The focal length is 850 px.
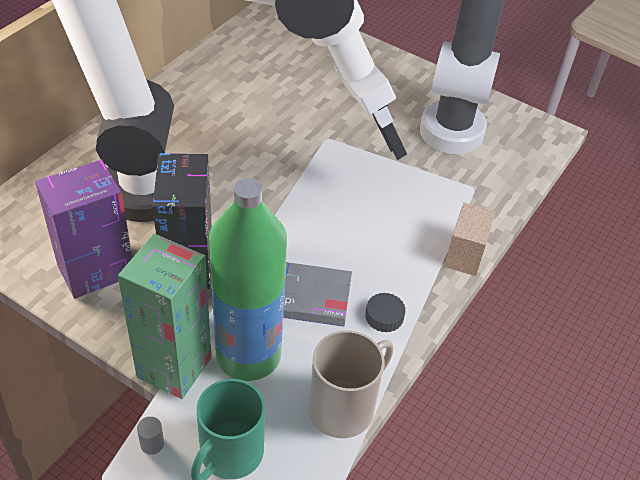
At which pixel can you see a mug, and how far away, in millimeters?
(229,418), 1049 millimeters

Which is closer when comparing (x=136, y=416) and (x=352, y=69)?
(x=352, y=69)

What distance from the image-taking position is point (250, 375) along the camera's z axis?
109.3cm

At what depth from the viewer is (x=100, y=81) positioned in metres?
1.107

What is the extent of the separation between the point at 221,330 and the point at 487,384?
117.6 centimetres

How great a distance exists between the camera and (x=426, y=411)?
78.81 inches

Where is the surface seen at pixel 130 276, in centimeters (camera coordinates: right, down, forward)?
(-21.0, 4.0, 93.7)

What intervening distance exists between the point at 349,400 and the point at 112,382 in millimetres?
1067

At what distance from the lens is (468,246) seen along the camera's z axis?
1.204 m

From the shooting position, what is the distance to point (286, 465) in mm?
1027

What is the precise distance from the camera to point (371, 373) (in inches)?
41.65

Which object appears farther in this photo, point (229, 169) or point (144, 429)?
point (229, 169)

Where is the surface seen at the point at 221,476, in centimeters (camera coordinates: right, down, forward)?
(-11.7, 28.1, 100.7)

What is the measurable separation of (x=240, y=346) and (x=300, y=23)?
402mm

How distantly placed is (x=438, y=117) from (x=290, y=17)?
0.457 m

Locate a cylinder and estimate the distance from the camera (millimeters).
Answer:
(150, 435), 997 millimeters

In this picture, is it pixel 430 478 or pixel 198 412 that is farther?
pixel 430 478

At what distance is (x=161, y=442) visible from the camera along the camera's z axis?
1.020 m

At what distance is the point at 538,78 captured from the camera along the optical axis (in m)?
2.889
